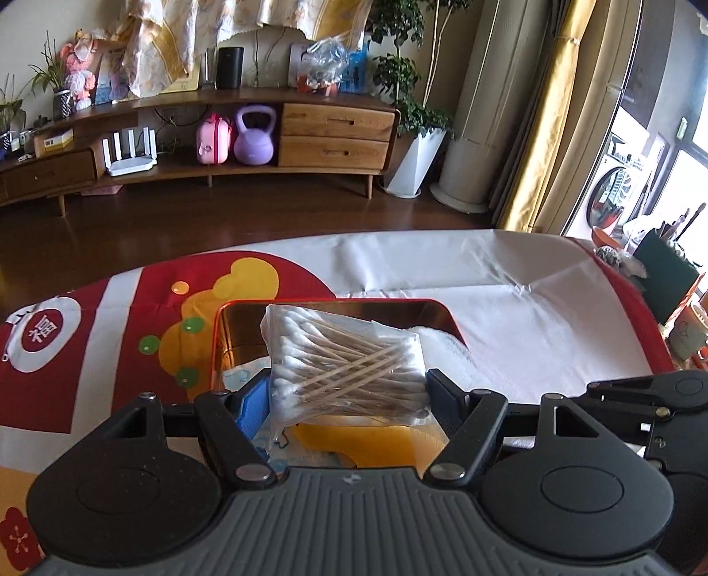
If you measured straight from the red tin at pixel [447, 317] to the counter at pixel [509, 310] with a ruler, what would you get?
That's roughly 16.4 cm.
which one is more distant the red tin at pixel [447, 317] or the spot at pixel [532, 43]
That's the spot at pixel [532, 43].
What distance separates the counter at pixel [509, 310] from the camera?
37.4 cm, roughly.
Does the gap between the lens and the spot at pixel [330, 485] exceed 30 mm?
Yes
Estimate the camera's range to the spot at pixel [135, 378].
Around 22.9 cm.
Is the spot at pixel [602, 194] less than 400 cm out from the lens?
Yes
